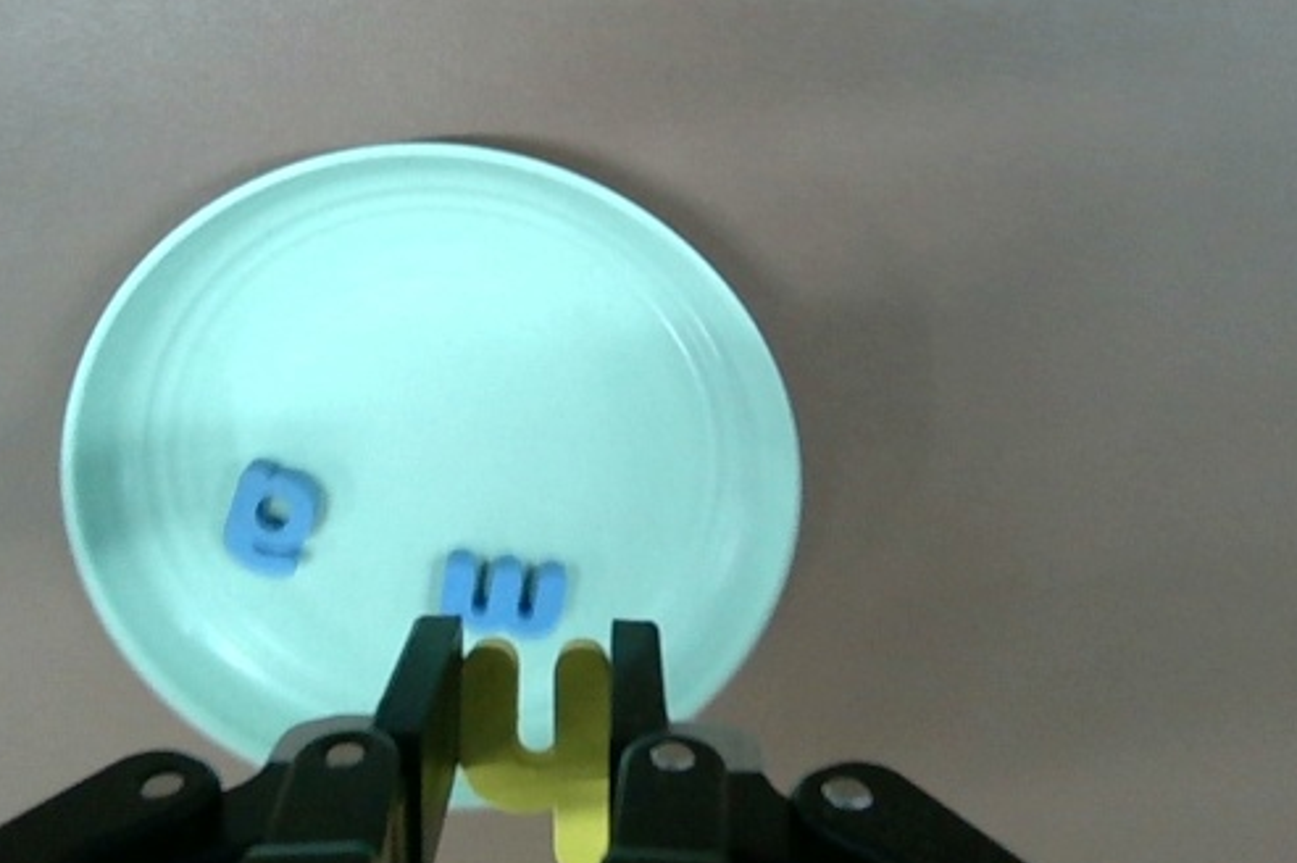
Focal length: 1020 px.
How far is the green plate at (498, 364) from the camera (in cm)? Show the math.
Physical size ≈ 19.5 cm
Edge pixels: (61, 467), (791, 426)
Size in the image = sqrt((791 - 61)^2 + (467 - 426)^2) = 731 px
Distance = focal length * physical size / size in the image = 1020 * 19.5 / 731 = 27.2 cm
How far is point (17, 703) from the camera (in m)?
0.32
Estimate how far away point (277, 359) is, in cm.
28.7
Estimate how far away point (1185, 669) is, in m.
0.34
